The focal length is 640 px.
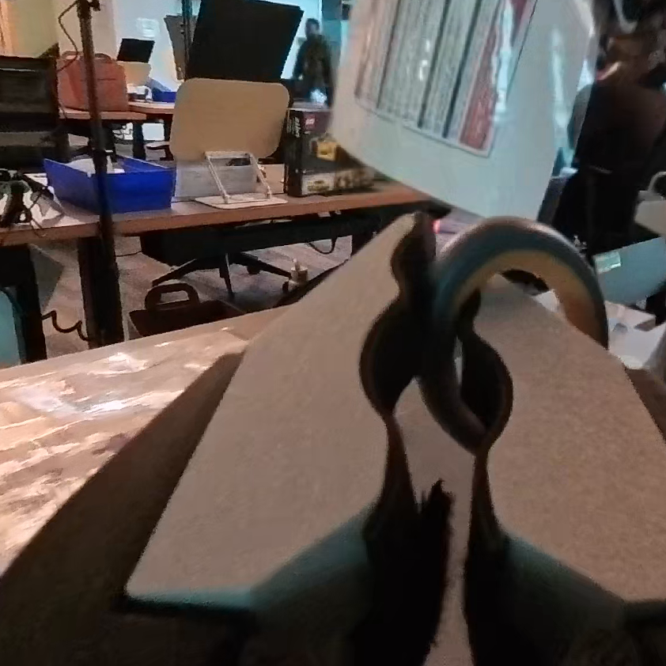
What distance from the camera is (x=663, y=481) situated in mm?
72

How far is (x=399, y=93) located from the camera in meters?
0.390

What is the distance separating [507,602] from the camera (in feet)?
0.246

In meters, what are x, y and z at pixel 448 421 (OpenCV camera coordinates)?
(0.024, 0.017, 0.122)

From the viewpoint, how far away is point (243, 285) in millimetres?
3405

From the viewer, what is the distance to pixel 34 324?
1.961 m

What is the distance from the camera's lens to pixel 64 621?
0.227 ft

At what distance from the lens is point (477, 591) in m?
0.275

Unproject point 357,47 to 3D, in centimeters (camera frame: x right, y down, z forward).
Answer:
(2.5, -22.6, 49.6)

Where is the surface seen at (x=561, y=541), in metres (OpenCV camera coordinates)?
(0.026, 0.023, 0.067)

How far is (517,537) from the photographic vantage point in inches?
2.70

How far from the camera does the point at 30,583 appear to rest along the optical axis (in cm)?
7.3
